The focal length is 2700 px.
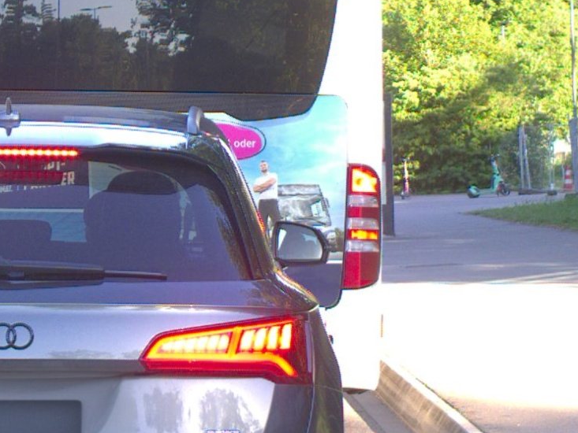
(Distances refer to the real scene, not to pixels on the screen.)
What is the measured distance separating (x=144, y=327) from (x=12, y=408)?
1.30 feet

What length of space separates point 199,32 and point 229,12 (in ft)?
0.57

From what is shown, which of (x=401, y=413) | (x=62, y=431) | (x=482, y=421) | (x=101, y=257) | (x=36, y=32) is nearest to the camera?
(x=62, y=431)

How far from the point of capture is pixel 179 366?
268 inches

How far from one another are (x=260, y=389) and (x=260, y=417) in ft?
0.32

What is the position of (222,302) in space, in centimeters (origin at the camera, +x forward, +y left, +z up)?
(689, 17, -22)

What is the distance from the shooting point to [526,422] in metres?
13.5

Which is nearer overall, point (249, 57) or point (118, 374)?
point (118, 374)

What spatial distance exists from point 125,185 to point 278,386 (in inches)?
26.0

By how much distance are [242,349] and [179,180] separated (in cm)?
59

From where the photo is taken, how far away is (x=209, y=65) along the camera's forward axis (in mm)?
12595

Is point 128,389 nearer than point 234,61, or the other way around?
point 128,389

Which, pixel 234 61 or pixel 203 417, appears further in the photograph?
pixel 234 61

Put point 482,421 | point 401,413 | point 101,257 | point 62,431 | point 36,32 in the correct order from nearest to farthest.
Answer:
1. point 62,431
2. point 101,257
3. point 36,32
4. point 482,421
5. point 401,413

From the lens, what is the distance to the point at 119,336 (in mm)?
6873

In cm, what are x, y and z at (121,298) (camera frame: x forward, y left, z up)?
(688, 43, -21)

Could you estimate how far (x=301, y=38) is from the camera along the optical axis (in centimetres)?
1262

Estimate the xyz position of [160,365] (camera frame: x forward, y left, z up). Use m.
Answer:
(6.81, 0.32, -0.37)

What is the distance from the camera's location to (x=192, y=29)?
496 inches

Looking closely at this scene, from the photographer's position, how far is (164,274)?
7.01m

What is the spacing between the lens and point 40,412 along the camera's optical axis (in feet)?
22.3

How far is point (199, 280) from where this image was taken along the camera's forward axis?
6.88 m

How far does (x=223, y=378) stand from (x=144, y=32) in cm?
580
